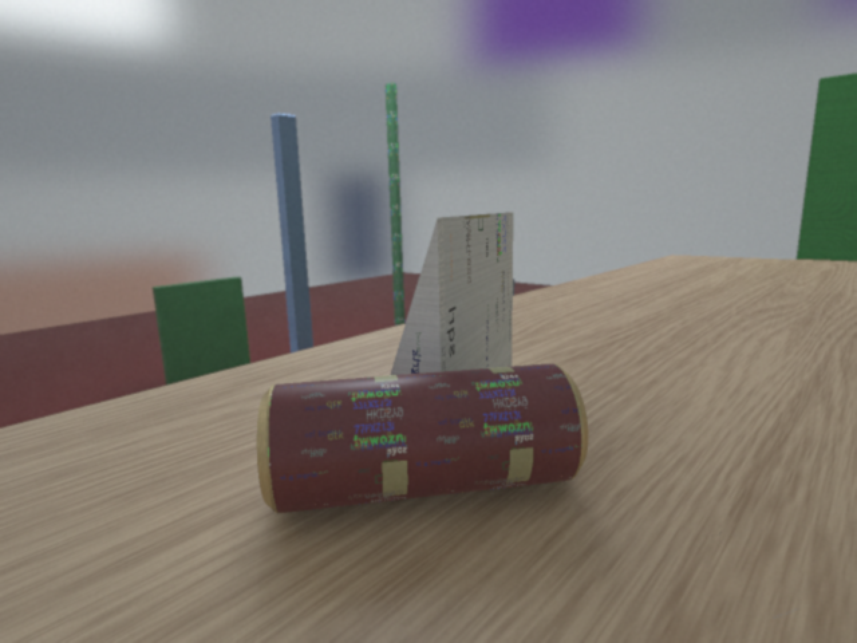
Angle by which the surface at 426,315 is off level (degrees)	90 degrees
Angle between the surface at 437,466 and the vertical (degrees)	6 degrees
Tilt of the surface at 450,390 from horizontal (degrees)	27 degrees
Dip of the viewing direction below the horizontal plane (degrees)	12 degrees
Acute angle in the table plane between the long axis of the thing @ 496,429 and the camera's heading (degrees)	81 degrees
